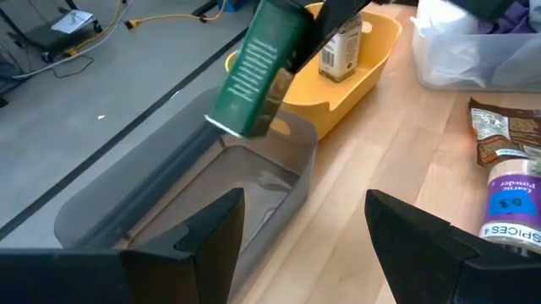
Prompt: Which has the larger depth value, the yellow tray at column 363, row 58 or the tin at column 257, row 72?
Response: The yellow tray.

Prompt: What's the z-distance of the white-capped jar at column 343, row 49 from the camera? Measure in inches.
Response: 14.3 in.

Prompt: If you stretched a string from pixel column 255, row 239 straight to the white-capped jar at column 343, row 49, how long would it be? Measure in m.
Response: 0.276 m.

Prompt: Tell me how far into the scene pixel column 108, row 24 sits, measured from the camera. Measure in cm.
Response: 255.5 cm.

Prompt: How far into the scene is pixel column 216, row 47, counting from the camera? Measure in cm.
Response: 208.9 cm.

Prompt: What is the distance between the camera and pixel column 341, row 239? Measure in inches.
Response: 10.3 in.

